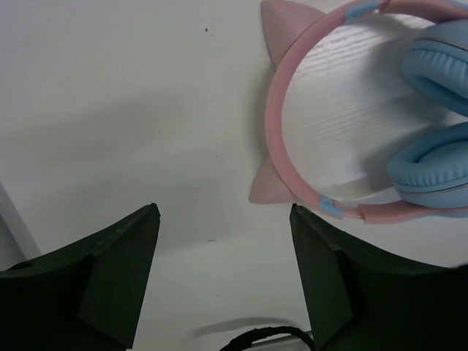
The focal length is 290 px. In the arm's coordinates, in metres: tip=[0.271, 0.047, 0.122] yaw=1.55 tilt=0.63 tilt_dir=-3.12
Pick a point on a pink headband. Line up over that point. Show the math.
Pink headband: at (308, 25)
Where the gripper would land: (232, 165)
Gap right in the picture ~ 0.062 m
Gap up in the picture ~ 0.115 m
Picture right, in the arm's axes = (cos(yaw), sin(yaw)) = (cos(1.55), sin(1.55)) = (0.021, 1.000)
Picture up, in the arm's axes = (-sin(yaw), cos(yaw)) = (-1.000, 0.021)
Move = gap right * picture right + gap up * picture up = 0.062 * (0.021, 1.000) + 0.115 * (-1.000, 0.021) = (-0.114, 0.064) m
Goal = tip + move = (0.271, 0.047) + (-0.114, 0.064) = (0.157, 0.111) m
Length of the move = sqrt((-0.114)**2 + 0.064**2) = 0.131 m
Lined up before the move (within 0.02 m)? 0.131 >= 0.02, so no
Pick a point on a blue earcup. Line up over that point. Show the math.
Blue earcup: at (428, 172)
Where the gripper would land: (232, 165)
Gap right in the picture ~ 0.141 m
Gap up in the picture ~ 0.007 m (measured parallel to the ground, though from here the point appears below the landing spot)
Picture right, in the arm's axes = (cos(yaw), sin(yaw)) = (cos(1.55), sin(1.55)) = (0.021, 1.000)
Picture up, in the arm's axes = (-sin(yaw), cos(yaw)) = (-1.000, 0.021)
Move = gap right * picture right + gap up * picture up = 0.141 * (0.021, 1.000) + 0.007 * (-1.000, 0.021) = (-0.004, 0.141) m
Goal = tip + move = (0.271, 0.047) + (-0.004, 0.141) = (0.267, 0.188) m
Length of the move = sqrt((-0.004)**2 + 0.141**2) = 0.141 m
Lined up before the move (within 0.02 m)? 0.141 >= 0.02, so no
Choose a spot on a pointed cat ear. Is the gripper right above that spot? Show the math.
Pointed cat ear: at (285, 18)
Where the gripper would land: (232, 165)
Gap right in the picture ~ 0.043 m
Gap up in the picture ~ 0.121 m
Picture right, in the arm's axes = (cos(yaw), sin(yaw)) = (cos(1.55), sin(1.55)) = (0.021, 1.000)
Picture up, in the arm's axes = (-sin(yaw), cos(yaw)) = (-1.000, 0.021)
Move = gap right * picture right + gap up * picture up = 0.043 * (0.021, 1.000) + 0.121 * (-1.000, 0.021) = (-0.120, 0.046) m
Goal = tip + move = (0.271, 0.047) + (-0.120, 0.046) = (0.151, 0.093) m
Length of the move = sqrt((-0.120)**2 + 0.046**2) = 0.129 m
Lined up (within 0.02 m)? 0.129 >= 0.02, so no
